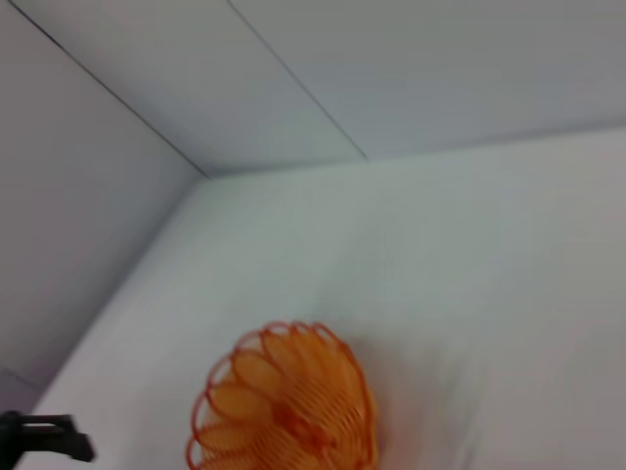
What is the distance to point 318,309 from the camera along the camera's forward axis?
20.60 inches

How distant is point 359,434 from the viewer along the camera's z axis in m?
0.39

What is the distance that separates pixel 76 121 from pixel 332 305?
0.50m

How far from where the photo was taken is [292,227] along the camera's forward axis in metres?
0.65

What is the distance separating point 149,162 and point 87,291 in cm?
20.4

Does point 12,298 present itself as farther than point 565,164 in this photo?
Yes

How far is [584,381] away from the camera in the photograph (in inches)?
12.71

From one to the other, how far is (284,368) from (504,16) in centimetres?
29.5

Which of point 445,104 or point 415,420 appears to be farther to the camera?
point 445,104

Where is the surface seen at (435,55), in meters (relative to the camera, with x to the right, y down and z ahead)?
(0.087, -0.135, 0.444)

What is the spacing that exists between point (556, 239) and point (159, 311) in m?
0.50

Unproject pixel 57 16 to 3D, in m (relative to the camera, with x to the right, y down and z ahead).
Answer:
(-0.306, -0.257, 0.699)

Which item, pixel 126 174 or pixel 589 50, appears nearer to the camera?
pixel 589 50

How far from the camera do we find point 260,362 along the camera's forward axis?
0.48 meters

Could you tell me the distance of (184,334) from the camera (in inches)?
25.86

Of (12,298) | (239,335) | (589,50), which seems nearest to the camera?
(589,50)

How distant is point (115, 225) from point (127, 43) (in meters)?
0.28

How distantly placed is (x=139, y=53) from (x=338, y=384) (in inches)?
18.02

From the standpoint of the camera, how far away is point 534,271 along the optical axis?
392 mm

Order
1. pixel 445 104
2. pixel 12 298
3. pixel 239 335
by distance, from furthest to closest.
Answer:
pixel 12 298 → pixel 239 335 → pixel 445 104

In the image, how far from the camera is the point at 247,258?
67.1 cm

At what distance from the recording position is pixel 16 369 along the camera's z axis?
794mm

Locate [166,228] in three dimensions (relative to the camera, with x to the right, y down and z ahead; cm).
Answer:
(-23.1, -1.2, 89.6)
